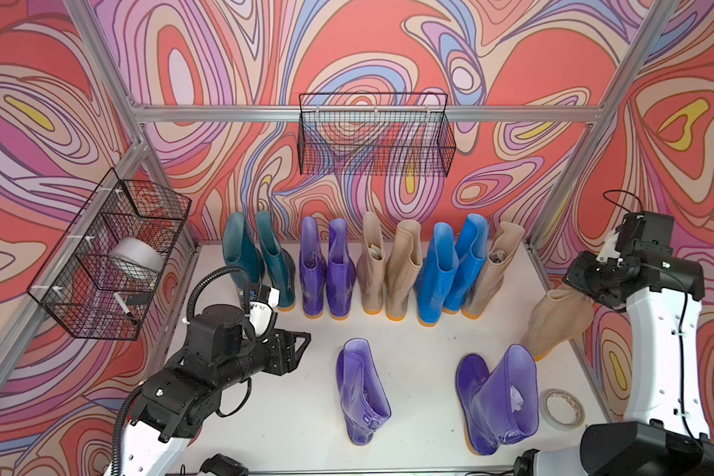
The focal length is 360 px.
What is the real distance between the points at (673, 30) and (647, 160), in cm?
25.6
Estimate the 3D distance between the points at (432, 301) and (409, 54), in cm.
60.0
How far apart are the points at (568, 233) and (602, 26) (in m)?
0.522
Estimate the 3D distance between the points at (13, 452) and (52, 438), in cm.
7.9
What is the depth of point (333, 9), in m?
0.770
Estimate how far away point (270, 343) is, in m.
0.575
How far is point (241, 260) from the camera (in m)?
0.830
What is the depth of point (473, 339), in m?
0.998
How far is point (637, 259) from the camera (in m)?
0.493
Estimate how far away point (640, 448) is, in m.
0.394
